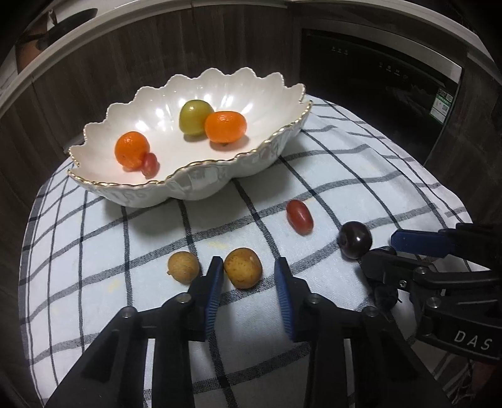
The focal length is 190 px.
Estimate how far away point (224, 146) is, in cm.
21.0
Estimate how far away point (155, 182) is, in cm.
10.6
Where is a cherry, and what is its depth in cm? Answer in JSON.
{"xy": [354, 239], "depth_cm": 12.0}
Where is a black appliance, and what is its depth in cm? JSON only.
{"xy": [376, 79], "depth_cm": 35.5}
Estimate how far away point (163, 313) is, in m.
0.07
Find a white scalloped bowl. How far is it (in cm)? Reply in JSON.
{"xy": [251, 167], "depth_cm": 13.6}
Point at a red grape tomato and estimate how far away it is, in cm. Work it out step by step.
Position in the image: (299, 217)
Endpoints: (290, 200), (308, 234)
Size in pixels = sqrt((308 - 290)^2 + (234 - 200)^2) = 38 px
Actual size ≈ 3.1 cm
Depth = focal length * actual size / size in pixels = 190 * 3.1 / 38 = 15.5 cm
